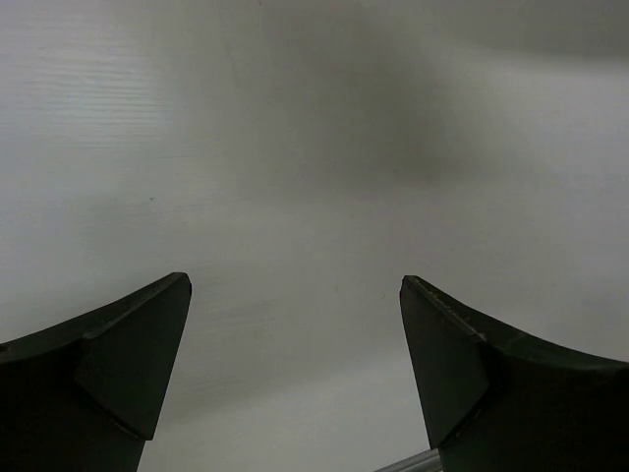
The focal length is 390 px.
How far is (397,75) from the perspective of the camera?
333mm

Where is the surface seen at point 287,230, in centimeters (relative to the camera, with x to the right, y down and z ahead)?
(-1.6, -0.7, 31.6)

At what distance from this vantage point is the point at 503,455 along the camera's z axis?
2.97 inches

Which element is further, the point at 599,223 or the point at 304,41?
the point at 599,223

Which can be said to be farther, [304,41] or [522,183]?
[522,183]

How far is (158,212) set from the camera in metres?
0.276

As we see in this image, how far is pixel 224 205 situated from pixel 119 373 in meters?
0.206

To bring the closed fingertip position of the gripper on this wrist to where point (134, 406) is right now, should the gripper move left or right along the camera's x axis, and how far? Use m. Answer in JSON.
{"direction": "left", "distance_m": 0.042}

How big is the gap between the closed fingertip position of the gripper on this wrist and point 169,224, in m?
0.164

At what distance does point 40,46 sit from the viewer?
23.4cm

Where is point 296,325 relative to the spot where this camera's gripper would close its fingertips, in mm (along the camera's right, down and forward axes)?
(-4, 57, 183)

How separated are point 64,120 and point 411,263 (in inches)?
11.85

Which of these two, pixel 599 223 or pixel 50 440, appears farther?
pixel 599 223

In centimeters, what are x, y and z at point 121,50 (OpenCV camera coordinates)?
(-12.2, -12.4, 25.0)

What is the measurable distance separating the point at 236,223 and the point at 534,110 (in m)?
0.338

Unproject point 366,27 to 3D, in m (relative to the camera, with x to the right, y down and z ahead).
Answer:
(0.049, -0.175, 0.314)

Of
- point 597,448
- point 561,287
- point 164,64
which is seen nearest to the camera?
point 597,448

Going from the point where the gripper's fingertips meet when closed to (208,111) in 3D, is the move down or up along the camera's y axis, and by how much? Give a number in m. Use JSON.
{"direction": "up", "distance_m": 0.109}

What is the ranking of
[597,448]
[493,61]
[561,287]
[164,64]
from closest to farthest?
1. [597,448]
2. [164,64]
3. [493,61]
4. [561,287]

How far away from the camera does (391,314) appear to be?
370mm

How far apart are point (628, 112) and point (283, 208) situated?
1.513ft

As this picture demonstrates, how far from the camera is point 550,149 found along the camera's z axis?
42.4 centimetres

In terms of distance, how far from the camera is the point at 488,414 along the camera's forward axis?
7.8 centimetres

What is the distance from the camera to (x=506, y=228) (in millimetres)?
414

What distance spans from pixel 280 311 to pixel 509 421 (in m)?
0.264

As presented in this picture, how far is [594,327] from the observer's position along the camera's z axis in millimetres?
508

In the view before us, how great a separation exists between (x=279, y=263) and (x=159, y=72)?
16.4 cm
